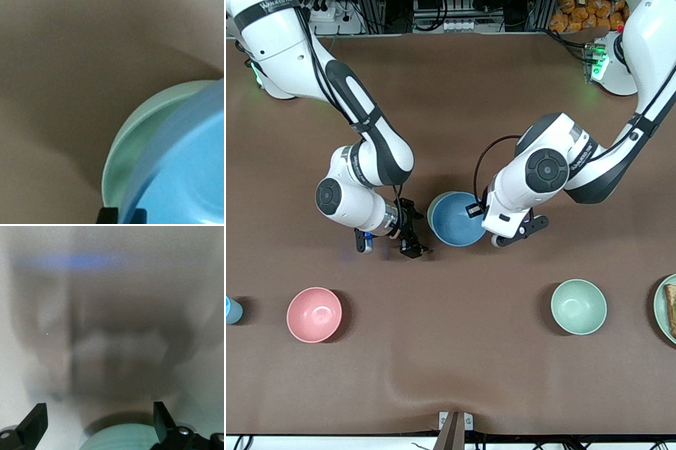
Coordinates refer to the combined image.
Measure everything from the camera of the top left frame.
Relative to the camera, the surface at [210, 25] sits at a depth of twenty-six centimetres.
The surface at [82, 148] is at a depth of thirty centimetres.
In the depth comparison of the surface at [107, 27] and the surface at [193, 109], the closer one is the surface at [193, 109].
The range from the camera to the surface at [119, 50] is twenty-seven centimetres.
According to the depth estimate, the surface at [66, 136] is thirty centimetres from the camera.
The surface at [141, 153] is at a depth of fifteen centimetres.
